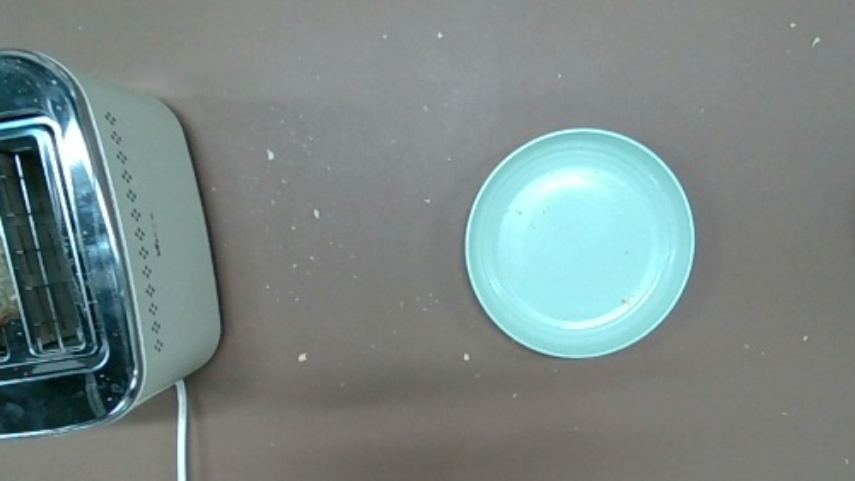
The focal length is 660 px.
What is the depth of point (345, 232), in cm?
59.6
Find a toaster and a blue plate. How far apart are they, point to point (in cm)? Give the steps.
Toaster: at (75, 161), depth ~ 41.0 cm
Blue plate: at (579, 243), depth ~ 58.9 cm
Offset across the image ~ 35.4 cm
Depth offset = 58.9 - 41.0 = 17.9 cm
Total distance = sqrt(offset across the image**2 + depth offset**2) = sqrt(35.4**2 + 17.9**2) = 39.7 cm
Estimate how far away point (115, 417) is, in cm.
44.2
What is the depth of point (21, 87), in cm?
40.2
